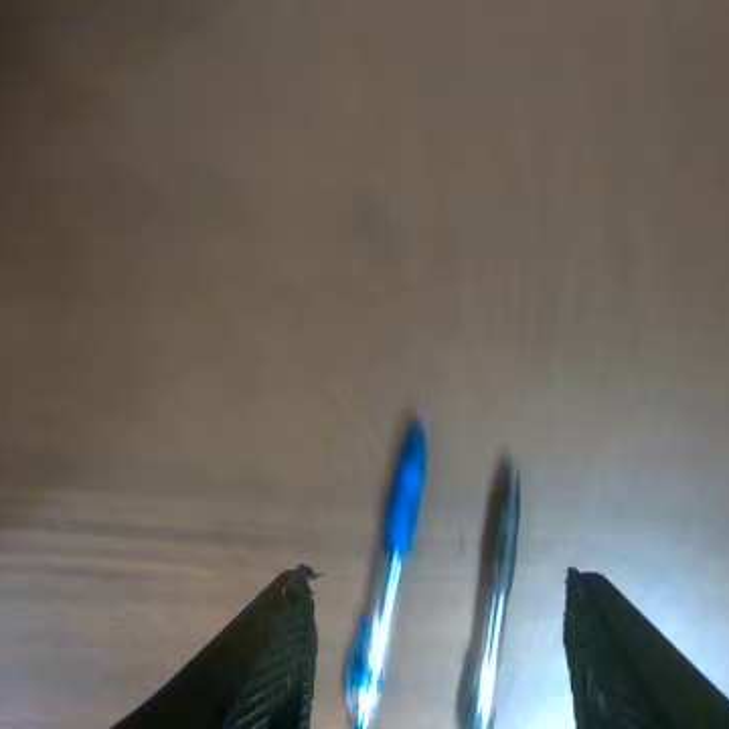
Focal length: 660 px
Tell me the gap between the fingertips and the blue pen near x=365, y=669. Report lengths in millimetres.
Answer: 236 mm
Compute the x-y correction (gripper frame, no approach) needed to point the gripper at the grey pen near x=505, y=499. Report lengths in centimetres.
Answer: right: 2.8 cm; down: 11.5 cm
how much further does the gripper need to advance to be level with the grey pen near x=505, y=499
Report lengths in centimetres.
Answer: 18.2 cm
